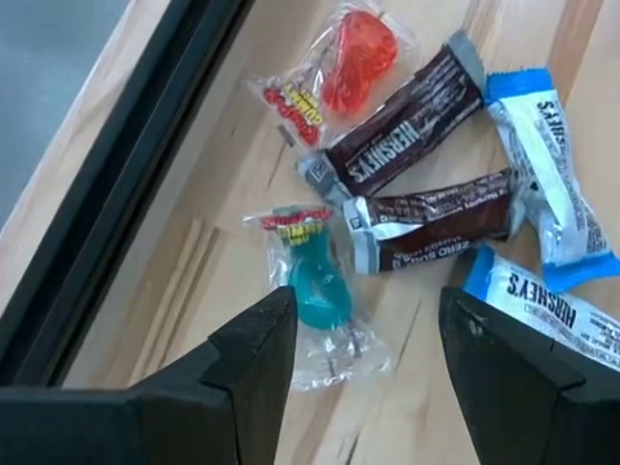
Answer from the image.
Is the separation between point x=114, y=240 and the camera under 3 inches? no
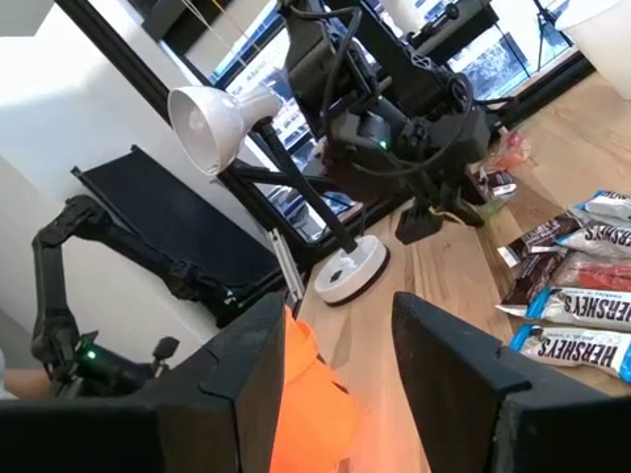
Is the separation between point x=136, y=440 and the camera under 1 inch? no
